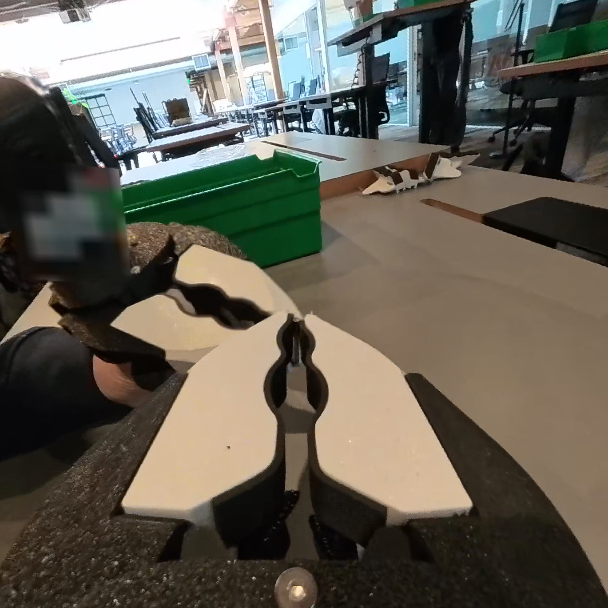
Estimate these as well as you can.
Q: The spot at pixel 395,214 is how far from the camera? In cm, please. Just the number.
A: 54.7
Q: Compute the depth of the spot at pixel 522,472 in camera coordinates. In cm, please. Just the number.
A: 6.7
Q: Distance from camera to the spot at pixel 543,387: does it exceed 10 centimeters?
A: Yes
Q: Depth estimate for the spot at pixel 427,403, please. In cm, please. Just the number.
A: 8.3
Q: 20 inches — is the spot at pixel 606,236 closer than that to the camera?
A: Yes
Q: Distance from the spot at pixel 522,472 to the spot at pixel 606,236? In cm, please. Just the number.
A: 40.6
